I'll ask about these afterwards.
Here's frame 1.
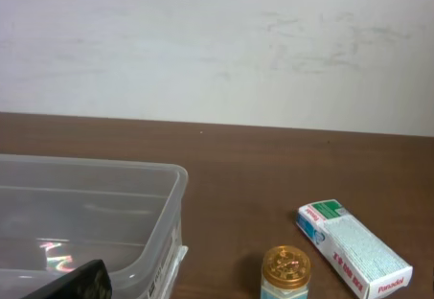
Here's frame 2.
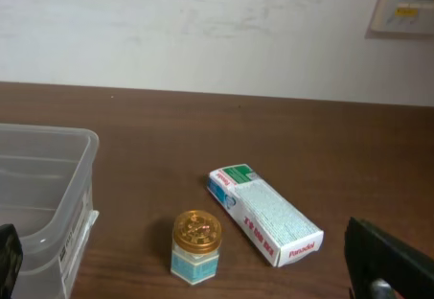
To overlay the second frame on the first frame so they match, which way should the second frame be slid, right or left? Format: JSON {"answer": "right"}
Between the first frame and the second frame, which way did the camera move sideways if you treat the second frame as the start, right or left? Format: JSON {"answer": "left"}
